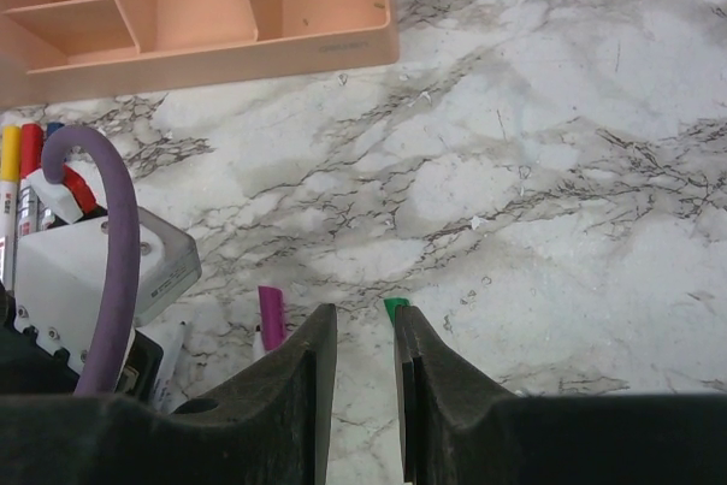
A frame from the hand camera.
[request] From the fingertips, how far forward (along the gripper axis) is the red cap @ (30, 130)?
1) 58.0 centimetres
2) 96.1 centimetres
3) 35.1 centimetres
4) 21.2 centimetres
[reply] 4
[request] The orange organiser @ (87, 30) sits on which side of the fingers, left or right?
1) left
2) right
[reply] 1
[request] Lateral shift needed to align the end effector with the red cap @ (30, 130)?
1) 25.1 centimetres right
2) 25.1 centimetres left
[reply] 2
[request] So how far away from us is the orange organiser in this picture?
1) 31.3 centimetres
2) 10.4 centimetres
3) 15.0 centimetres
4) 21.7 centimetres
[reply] 1
